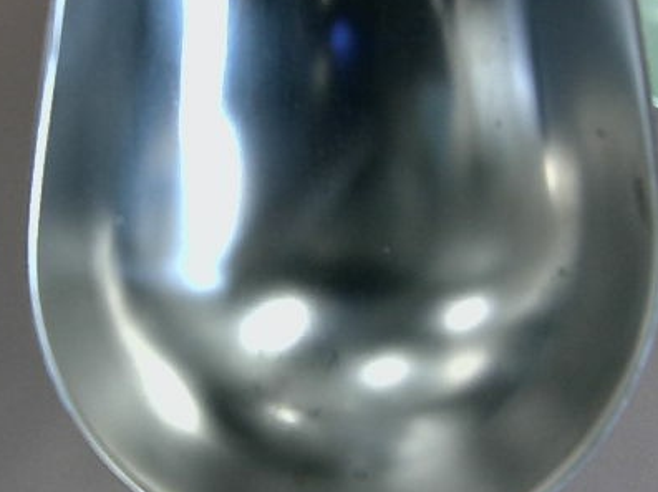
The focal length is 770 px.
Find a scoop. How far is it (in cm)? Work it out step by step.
Position in the image: (343, 224)
Edge pixels: (33, 190), (655, 190)
Span in the image = 655 - 33 = 622 px
Actual span ~ 10.4 cm
Distance from the camera = focal length * actual span / span in the image = 770 * 10.4 / 622 = 12.9 cm
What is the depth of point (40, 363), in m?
0.366
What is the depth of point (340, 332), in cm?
13.4
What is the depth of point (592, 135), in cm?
12.8
